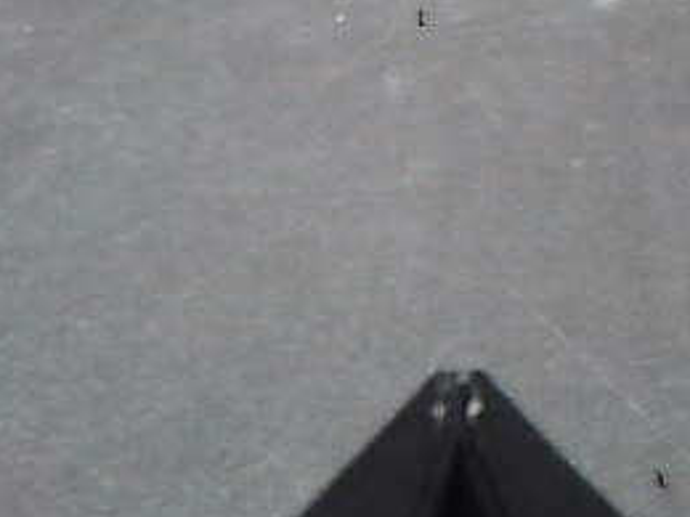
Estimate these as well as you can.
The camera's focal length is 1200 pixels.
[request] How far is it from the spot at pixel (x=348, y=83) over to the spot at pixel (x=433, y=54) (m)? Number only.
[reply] 0.04
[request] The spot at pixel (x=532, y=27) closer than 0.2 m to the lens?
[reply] No.
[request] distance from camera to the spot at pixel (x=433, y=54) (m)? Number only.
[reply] 0.46
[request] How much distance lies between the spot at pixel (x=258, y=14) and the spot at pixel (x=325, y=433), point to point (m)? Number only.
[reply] 0.25
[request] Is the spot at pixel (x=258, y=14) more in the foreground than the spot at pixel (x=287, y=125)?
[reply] No.
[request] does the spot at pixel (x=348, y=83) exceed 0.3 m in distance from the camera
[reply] Yes.
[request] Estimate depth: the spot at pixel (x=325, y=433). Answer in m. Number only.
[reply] 0.30
